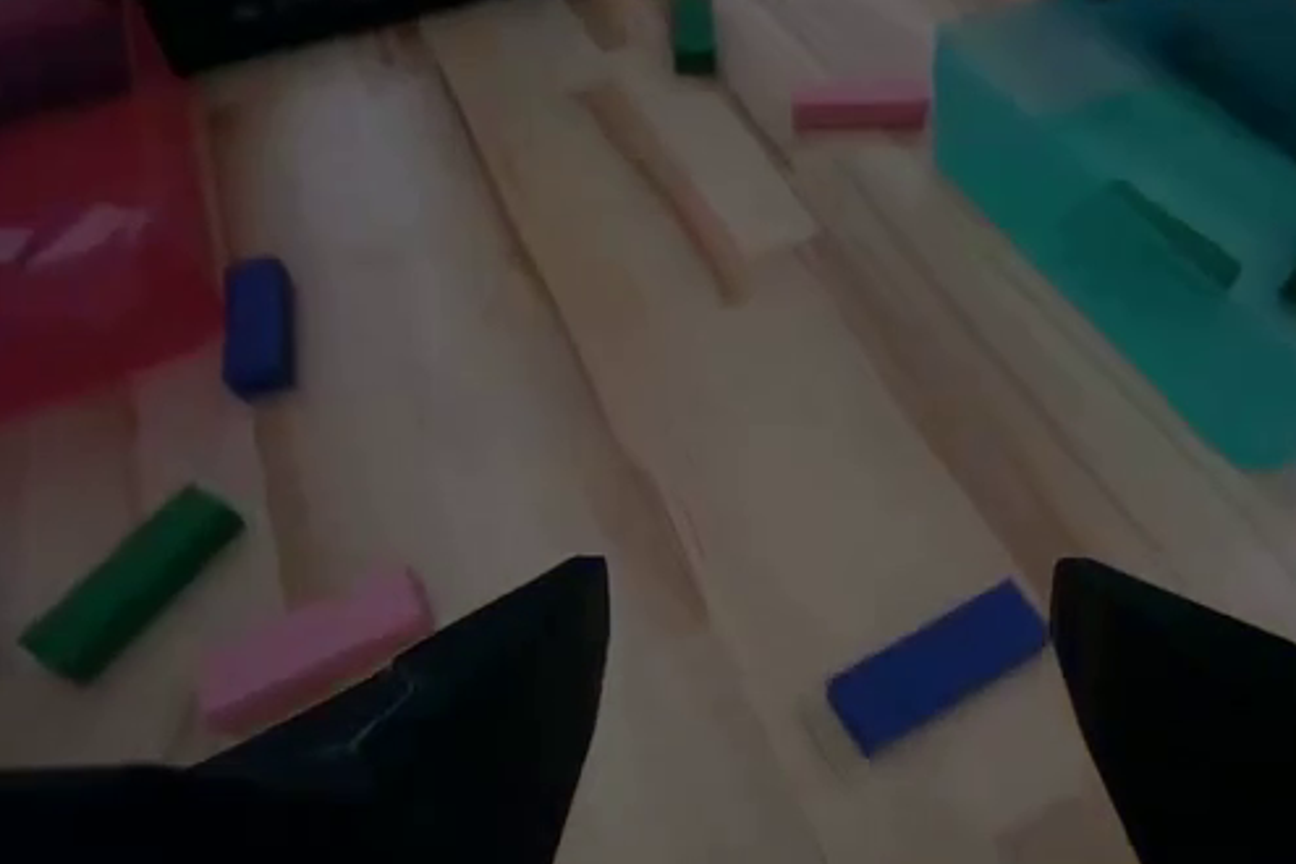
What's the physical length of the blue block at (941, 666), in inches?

3.0

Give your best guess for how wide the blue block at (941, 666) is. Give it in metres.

0.027

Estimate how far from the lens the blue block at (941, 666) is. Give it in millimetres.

281

